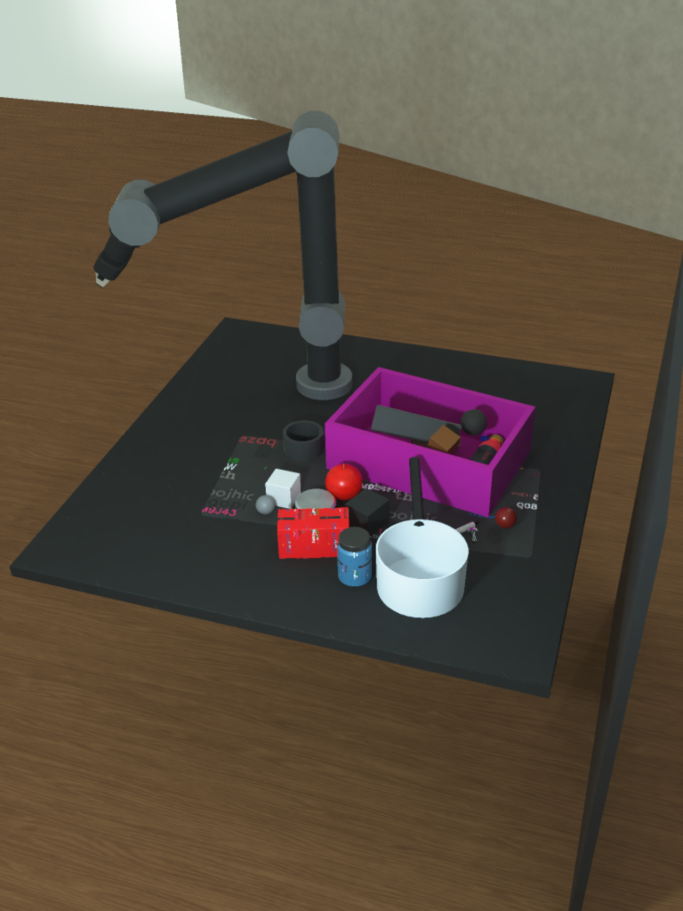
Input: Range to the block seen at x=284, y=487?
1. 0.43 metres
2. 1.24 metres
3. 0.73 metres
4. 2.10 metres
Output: 4
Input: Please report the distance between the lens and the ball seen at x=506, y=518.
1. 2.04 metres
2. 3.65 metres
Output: 1
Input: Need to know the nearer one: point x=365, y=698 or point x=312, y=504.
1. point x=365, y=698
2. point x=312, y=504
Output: 2
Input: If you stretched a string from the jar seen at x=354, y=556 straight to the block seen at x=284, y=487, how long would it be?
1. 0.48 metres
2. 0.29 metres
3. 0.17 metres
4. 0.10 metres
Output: 2
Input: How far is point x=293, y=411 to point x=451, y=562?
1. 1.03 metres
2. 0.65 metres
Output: 2
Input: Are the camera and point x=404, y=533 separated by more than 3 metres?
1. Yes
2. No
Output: 2
